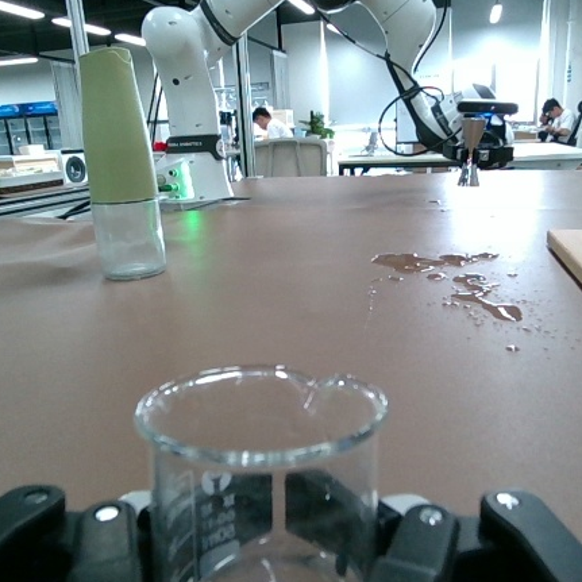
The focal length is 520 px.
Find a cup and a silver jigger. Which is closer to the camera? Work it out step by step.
Cup: at (258, 435), depth: about 14.9 cm
Silver jigger: at (471, 126), depth: about 93.9 cm
Compare the depths: 14.9 < 93.9
Closer to the camera: cup
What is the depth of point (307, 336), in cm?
38.1
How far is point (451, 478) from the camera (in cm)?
21.9
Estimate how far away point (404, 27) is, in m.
0.980
